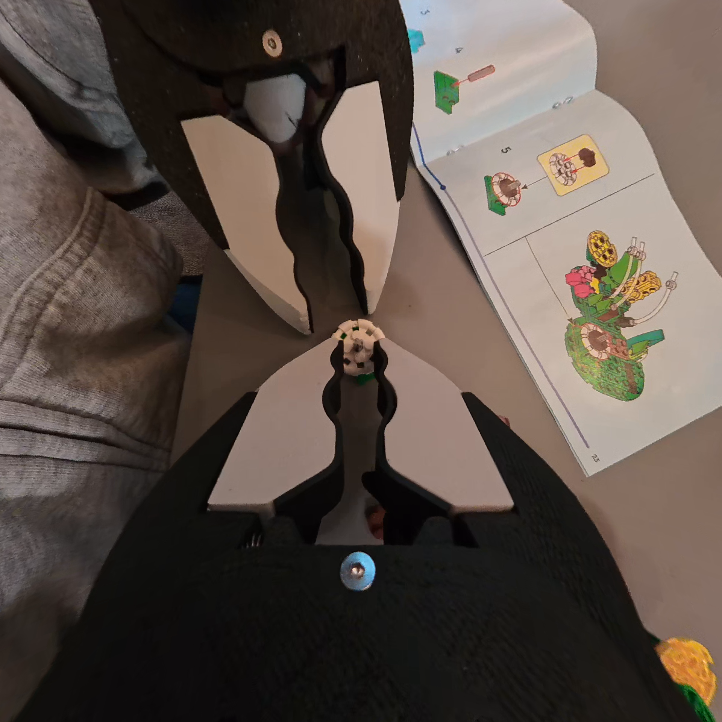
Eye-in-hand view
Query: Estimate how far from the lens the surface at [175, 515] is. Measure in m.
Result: About 0.062 m.
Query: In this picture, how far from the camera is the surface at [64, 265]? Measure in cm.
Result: Looks like 11.8 cm.
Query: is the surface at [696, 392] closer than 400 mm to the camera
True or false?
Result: true
